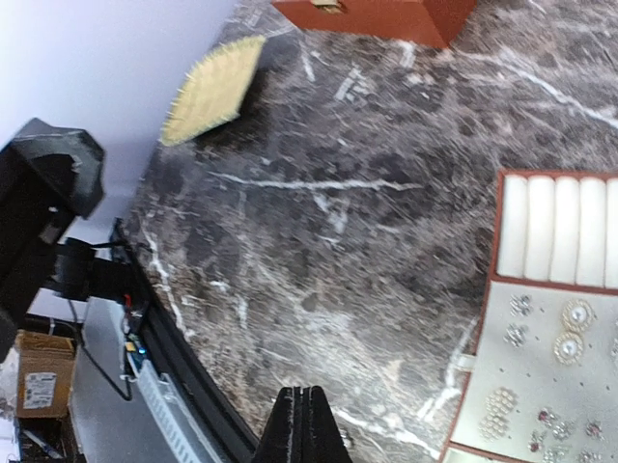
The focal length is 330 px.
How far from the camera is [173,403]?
330mm

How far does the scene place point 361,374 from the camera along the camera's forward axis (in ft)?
0.68

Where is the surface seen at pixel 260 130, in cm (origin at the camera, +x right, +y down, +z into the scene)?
(-4.5, -11.5, 36.3)

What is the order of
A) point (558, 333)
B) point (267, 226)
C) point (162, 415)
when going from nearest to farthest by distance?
1. point (558, 333)
2. point (267, 226)
3. point (162, 415)

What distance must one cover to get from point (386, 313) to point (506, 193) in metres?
0.11

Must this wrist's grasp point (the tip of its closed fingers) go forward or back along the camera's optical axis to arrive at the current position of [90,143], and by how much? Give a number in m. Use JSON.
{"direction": "forward", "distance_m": 0.019}

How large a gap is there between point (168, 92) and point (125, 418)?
614 mm

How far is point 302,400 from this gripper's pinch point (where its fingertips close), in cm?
0.9

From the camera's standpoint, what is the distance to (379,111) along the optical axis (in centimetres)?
25.8

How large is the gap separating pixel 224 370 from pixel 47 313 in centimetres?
57.9

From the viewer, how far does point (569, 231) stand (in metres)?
0.13

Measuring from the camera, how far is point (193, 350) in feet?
1.10

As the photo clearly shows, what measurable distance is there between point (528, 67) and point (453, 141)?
85 millimetres

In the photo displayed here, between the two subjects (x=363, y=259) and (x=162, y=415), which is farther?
(x=162, y=415)

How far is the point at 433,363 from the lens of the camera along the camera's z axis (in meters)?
0.18

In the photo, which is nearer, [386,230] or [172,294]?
[386,230]

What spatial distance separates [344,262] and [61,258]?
388mm

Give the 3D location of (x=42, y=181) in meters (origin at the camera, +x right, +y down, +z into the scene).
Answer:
(-0.153, -0.030, 0.154)

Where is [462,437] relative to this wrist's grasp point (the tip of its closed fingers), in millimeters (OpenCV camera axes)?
(83, 54, 40)

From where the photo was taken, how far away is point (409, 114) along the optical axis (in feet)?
0.78

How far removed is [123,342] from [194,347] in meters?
0.21

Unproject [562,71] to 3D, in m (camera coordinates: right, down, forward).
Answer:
(0.182, -0.111, 0.160)

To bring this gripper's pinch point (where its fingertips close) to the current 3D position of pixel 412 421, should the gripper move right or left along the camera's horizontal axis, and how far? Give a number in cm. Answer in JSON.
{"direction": "right", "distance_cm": 7.0}

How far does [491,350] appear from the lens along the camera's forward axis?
14.0 centimetres

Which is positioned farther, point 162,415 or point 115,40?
point 115,40

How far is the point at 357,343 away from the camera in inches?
8.51

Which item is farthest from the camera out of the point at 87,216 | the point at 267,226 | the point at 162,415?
the point at 162,415
